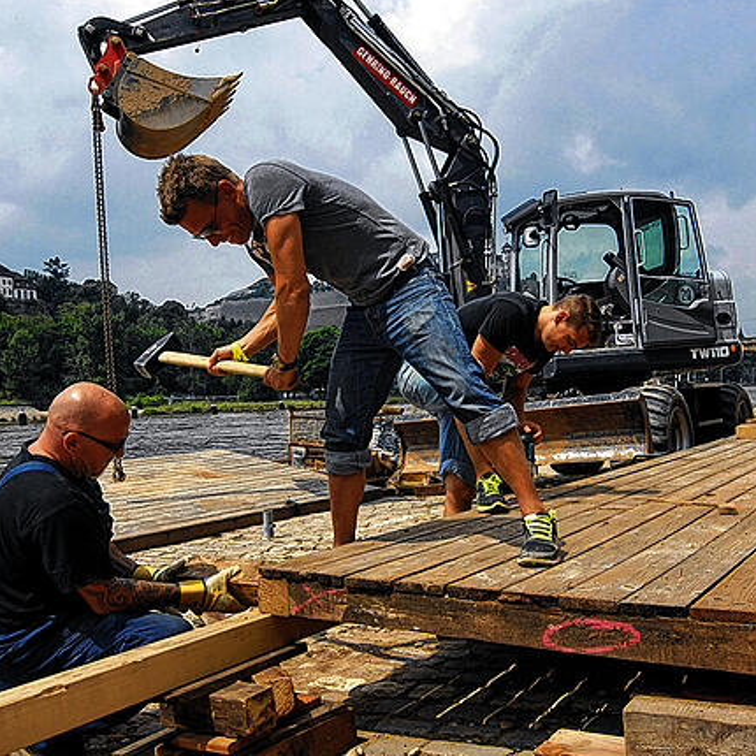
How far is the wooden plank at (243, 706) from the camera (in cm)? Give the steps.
Opposite edges: (209, 713), (276, 713)
Real size ~ 17.1 cm
Size in pixels = 276 - 209 = 67 px
Focal length ~ 920 px
Depth = focal length * real size / size in pixels = 920 * 17.1 / 67 = 234.8 cm
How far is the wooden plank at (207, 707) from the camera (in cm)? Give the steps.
Opposite edges: (159, 708), (306, 651)
Real size ~ 41.1 cm
Size in pixels = sqrt((306 - 159)**2 + (708 - 651)**2) = 158 px
Depth = focal length * real size / size in pixels = 920 * 41.1 / 158 = 239.3 cm
